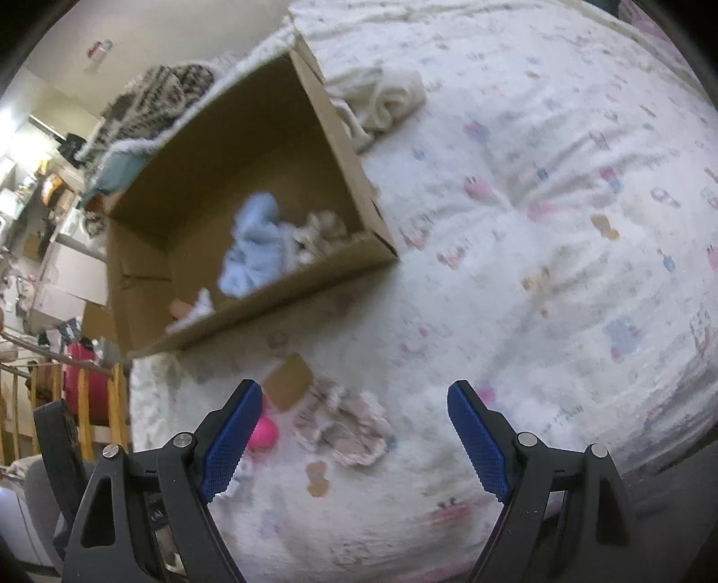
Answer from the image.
Which one is more distant from the lens: the pink soft toy at [263, 435] or pixel [152, 311]?

Pixel [152, 311].

Of the two, the beige scrunchie at [321, 231] and pixel [385, 437], which is closest to the camera?

Pixel [385, 437].

Quick one: the cream cloth at [382, 101] nearer the lens than pixel [470, 270]? Return a boolean.

False

Tell me the distance from the viewpoint to the brown card at [287, 385].

About 204 mm.

How much more depth does the light blue scrunchie at [251, 250] have than pixel [562, 438]?

About 89 mm.

